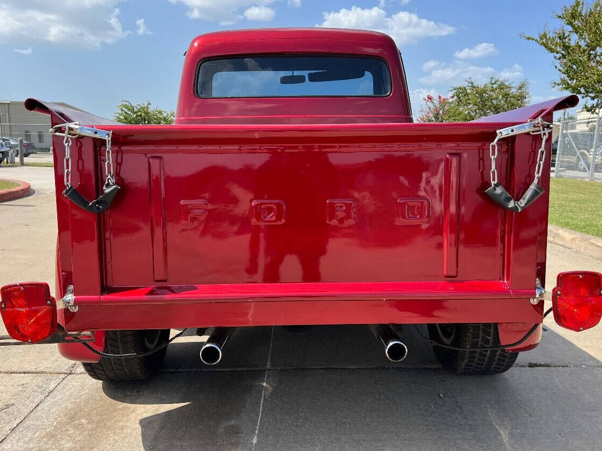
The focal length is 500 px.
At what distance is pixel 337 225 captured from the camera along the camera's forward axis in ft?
7.17

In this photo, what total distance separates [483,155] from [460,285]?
1.85 feet

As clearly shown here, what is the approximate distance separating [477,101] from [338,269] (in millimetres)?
28257

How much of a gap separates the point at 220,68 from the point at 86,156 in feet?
7.35

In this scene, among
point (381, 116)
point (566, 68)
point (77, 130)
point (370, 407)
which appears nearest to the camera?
point (77, 130)

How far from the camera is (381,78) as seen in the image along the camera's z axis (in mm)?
4046

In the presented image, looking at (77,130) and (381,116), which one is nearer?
(77,130)

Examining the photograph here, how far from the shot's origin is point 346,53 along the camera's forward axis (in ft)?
13.0

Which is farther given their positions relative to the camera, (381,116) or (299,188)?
(381,116)

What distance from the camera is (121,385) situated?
3.08 metres

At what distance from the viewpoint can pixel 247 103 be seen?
3.94 metres

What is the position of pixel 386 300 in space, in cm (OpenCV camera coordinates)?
(37, 32, 217)

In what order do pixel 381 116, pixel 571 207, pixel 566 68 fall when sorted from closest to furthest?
pixel 381 116
pixel 571 207
pixel 566 68

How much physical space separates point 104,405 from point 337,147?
1976mm

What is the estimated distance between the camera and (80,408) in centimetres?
280

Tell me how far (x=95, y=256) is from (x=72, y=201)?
0.25 metres

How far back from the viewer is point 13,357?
11.4 feet

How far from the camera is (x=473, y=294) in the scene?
7.05ft

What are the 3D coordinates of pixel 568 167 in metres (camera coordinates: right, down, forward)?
(10.15, -2.20, 19.19)

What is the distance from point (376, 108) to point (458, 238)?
2.01 m

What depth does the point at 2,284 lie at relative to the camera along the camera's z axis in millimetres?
4914

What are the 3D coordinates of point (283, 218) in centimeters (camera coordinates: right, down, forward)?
(-8, -3, 216)

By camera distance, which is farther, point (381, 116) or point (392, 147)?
point (381, 116)
